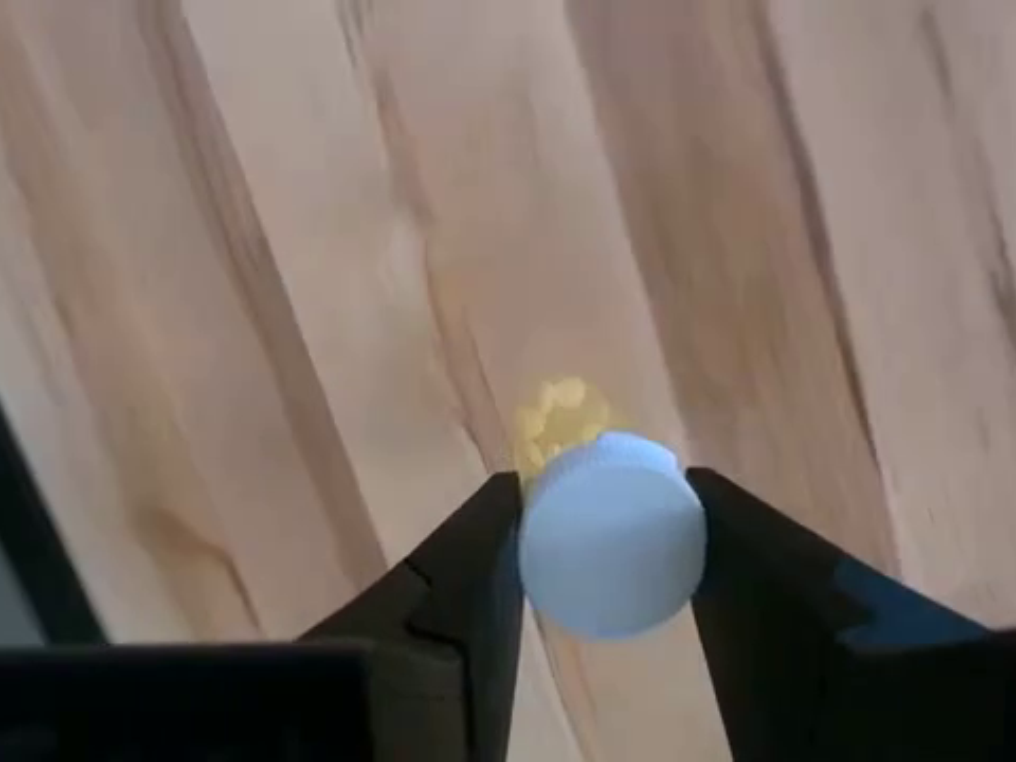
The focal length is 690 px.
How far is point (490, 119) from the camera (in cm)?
16.2
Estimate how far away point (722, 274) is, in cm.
16.3
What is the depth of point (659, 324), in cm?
16.8
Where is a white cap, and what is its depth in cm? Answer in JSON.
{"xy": [617, 528], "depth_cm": 8.9}
